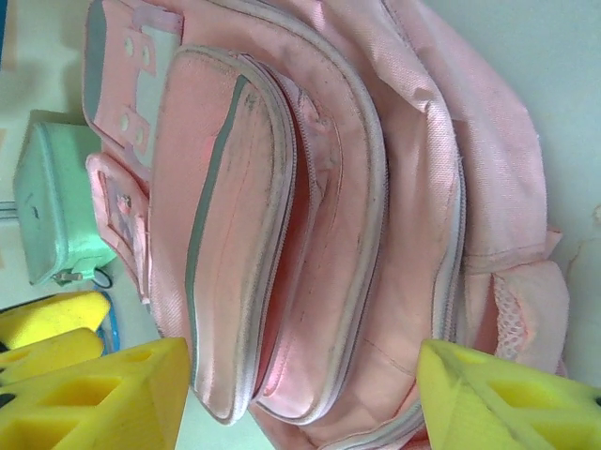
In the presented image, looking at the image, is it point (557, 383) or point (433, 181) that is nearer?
point (557, 383)

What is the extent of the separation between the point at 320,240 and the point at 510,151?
0.092m

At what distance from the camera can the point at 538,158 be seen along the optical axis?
16.4 centimetres

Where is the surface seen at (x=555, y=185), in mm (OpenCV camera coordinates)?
(123, -19, 175)

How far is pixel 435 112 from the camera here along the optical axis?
143 mm

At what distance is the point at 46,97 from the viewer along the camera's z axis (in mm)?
564

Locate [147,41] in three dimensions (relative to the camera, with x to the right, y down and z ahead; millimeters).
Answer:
(-106, -129, 258)

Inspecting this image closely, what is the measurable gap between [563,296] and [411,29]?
12.8 cm

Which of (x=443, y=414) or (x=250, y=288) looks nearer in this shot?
(x=443, y=414)

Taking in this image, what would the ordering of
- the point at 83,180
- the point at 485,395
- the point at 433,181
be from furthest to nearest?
1. the point at 83,180
2. the point at 433,181
3. the point at 485,395

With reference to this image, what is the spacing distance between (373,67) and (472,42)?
80 millimetres

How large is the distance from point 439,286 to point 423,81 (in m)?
0.082

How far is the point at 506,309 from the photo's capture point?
145 mm

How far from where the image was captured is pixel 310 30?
0.161 metres

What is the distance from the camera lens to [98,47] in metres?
0.324

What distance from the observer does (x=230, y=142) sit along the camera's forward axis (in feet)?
0.554

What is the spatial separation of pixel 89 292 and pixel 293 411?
0.483ft

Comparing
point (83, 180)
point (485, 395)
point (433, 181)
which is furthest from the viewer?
point (83, 180)

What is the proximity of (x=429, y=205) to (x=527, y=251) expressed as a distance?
0.047 meters

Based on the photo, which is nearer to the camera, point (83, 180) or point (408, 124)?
point (408, 124)

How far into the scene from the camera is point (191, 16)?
0.716 ft

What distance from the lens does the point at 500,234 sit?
0.149 m

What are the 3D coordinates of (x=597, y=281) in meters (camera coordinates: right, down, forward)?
(0.137, 0.026, 0.167)
